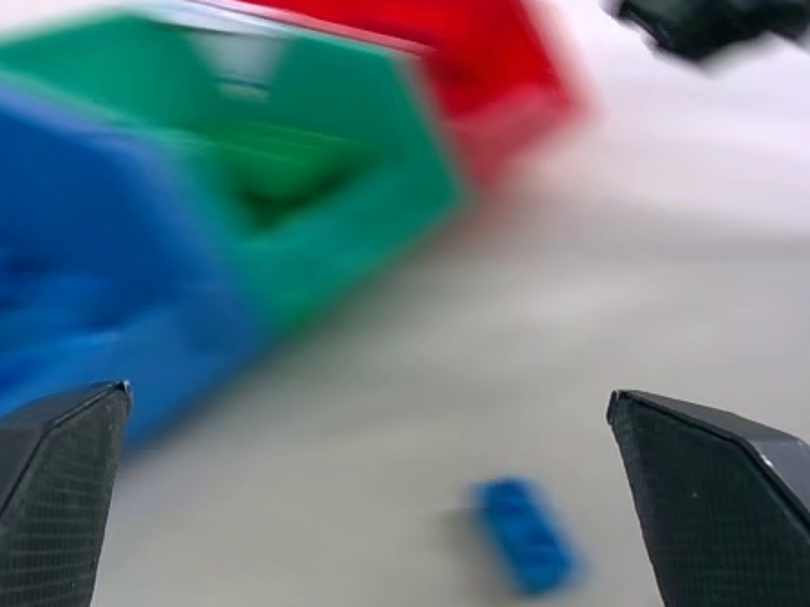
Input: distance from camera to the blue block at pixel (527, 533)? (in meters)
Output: around 0.189 meters
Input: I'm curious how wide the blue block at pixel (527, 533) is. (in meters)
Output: around 0.020 meters
